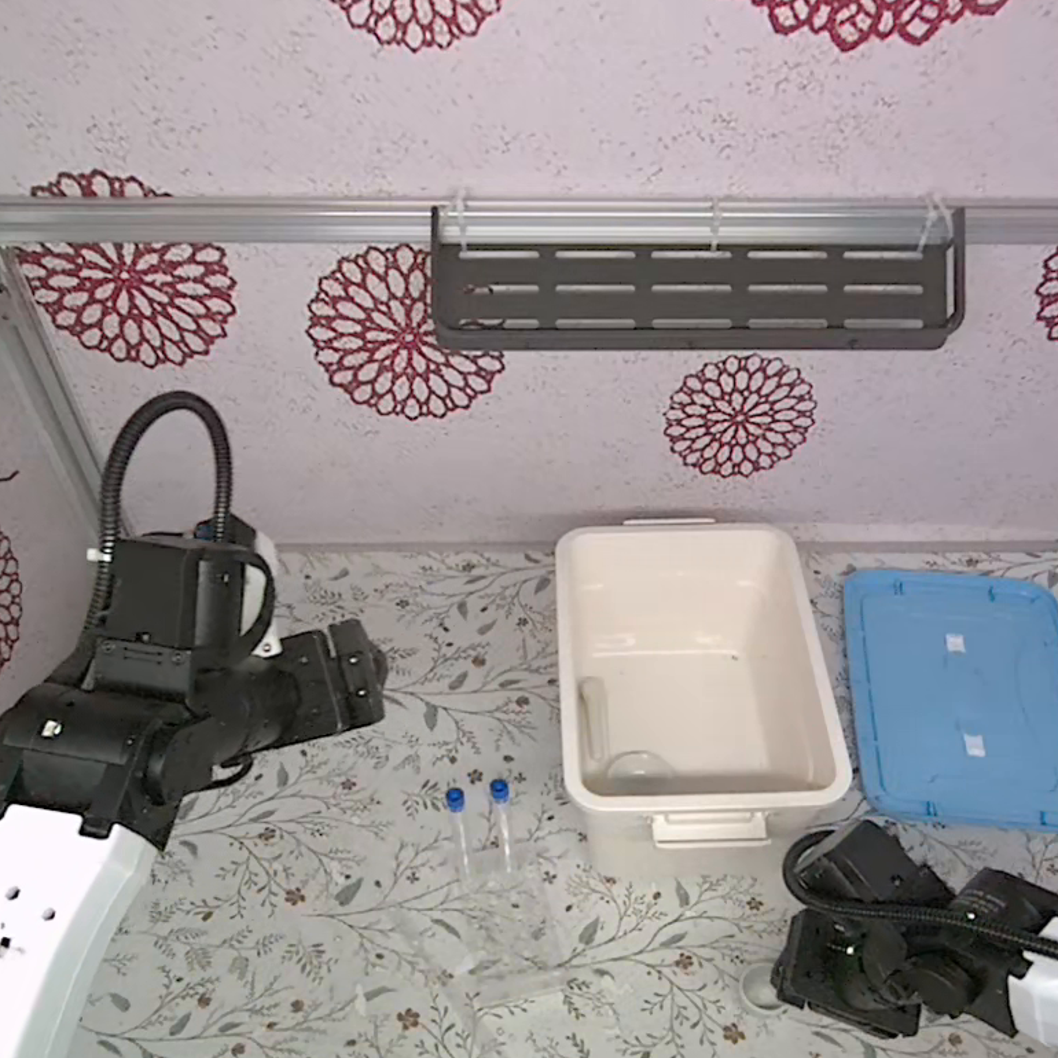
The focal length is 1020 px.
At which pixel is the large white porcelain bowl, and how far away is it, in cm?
(638, 770), 101.9 cm
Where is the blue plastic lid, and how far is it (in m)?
(973, 705), 1.099 m
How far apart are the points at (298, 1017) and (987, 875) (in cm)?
58.1
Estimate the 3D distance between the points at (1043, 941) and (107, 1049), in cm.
73.8
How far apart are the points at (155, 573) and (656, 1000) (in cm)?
59.0
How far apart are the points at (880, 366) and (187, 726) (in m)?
0.87
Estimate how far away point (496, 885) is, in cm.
95.6
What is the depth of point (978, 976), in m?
0.57
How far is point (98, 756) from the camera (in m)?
0.45
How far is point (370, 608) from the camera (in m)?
1.20
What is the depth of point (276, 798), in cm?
102.4
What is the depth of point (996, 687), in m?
1.11
